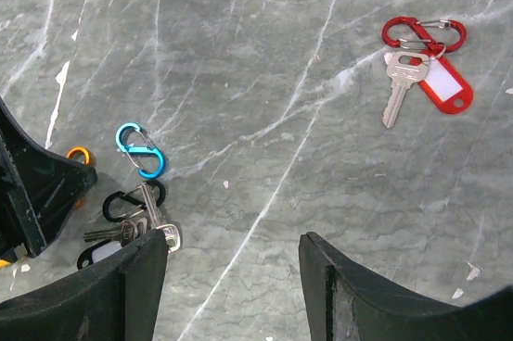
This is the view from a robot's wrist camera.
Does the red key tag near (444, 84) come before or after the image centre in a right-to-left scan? Before
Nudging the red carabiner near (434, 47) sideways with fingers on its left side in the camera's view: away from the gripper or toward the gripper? Away from the gripper
